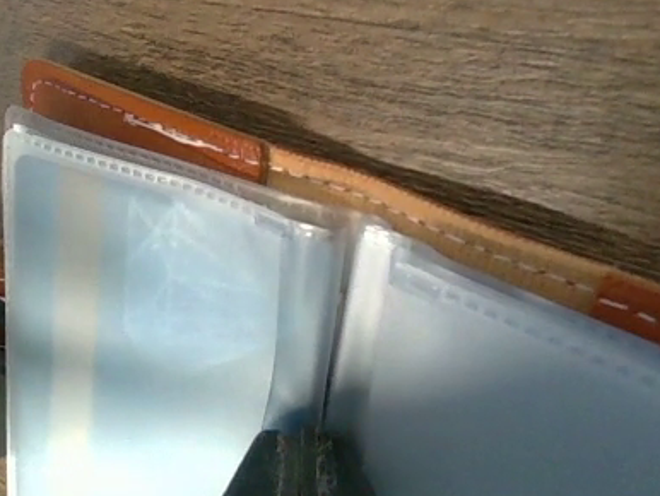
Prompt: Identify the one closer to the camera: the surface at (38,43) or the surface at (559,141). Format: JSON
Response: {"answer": "surface at (559,141)"}

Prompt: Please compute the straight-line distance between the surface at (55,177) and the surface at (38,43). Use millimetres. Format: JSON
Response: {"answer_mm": 34}

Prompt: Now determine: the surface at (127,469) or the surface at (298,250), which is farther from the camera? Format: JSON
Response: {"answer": "surface at (127,469)"}

